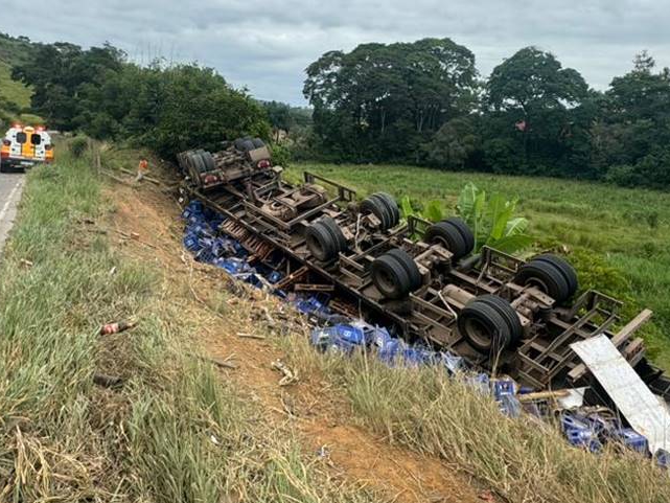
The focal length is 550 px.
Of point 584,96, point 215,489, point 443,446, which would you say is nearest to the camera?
point 215,489

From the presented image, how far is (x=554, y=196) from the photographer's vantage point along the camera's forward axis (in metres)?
35.0

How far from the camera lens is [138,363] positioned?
4013 mm

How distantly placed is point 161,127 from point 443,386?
15560 mm

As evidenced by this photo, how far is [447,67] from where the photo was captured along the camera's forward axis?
5942 centimetres

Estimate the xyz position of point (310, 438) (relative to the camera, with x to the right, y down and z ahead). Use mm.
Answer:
(-165, 1309, 3829)

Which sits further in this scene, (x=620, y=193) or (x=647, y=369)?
(x=620, y=193)

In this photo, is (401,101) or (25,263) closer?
(25,263)

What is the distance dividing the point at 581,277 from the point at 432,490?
9972mm

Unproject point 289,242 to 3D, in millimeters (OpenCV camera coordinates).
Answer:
(-945, -195, 11380)

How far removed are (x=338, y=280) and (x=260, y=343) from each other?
173 inches

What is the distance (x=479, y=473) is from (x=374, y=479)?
0.73 m

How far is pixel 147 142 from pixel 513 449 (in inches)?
678

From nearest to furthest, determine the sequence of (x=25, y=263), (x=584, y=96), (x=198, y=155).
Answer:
(x=25, y=263)
(x=198, y=155)
(x=584, y=96)

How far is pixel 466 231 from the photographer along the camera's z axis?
33.2ft

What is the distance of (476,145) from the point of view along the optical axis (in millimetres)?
53624

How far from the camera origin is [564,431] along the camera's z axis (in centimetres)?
530

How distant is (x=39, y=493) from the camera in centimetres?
278

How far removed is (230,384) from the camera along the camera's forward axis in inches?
165

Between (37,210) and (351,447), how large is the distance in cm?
719

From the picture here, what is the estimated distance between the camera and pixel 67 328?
433 centimetres

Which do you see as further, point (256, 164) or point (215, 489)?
point (256, 164)

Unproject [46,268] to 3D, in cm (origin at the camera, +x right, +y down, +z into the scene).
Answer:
(-292, 17, 566)
